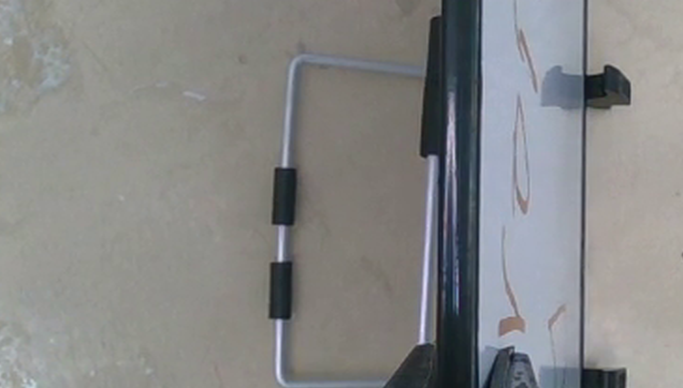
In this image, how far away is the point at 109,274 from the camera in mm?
372

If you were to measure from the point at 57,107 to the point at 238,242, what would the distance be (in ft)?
0.306

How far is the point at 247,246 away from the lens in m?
0.383

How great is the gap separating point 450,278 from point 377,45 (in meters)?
0.290

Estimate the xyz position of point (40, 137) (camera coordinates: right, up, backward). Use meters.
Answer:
(-0.123, 0.023, -0.372)

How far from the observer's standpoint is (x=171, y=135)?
381 mm

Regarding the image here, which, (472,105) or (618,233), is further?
(618,233)

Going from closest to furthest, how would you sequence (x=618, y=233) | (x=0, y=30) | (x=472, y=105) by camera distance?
(x=472, y=105) < (x=0, y=30) < (x=618, y=233)

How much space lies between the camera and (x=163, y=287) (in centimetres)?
37.6

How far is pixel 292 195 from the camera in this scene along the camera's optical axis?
1.270 ft

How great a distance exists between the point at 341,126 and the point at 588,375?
182mm

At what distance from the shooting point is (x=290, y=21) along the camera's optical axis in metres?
0.394

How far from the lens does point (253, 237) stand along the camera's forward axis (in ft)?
1.259

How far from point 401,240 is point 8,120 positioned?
17.5 cm

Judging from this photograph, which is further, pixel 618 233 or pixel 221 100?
pixel 618 233

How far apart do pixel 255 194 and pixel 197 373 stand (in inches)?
3.32

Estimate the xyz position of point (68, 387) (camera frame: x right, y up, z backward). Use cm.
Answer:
(-11.2, -8.2, -36.6)

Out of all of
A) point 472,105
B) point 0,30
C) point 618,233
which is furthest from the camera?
point 618,233

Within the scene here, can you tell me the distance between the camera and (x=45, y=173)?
371 mm

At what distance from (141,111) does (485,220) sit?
276 millimetres

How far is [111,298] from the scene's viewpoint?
0.372 meters

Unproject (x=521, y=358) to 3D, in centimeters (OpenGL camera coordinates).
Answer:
(3.0, -2.8, -13.2)
